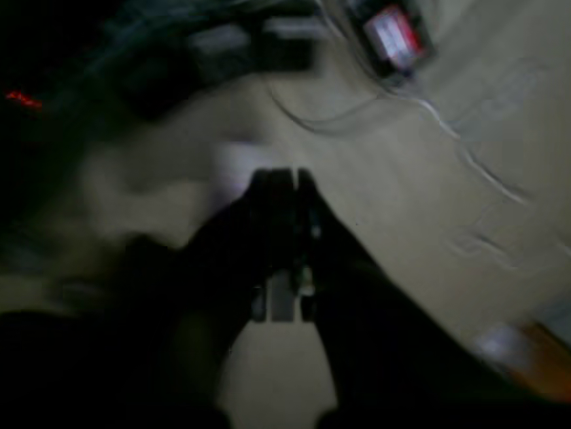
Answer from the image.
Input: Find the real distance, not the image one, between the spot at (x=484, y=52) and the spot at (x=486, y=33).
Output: 0.5 inches
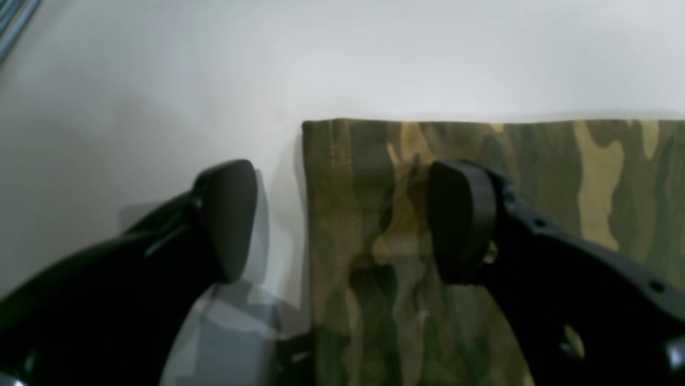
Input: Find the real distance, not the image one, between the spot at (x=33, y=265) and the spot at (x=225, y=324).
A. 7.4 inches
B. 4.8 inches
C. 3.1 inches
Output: C
